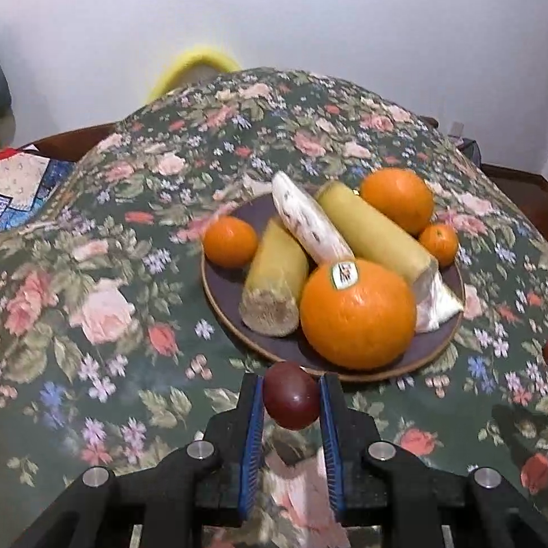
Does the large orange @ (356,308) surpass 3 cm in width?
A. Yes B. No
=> A
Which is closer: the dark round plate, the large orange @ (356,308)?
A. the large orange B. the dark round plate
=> A
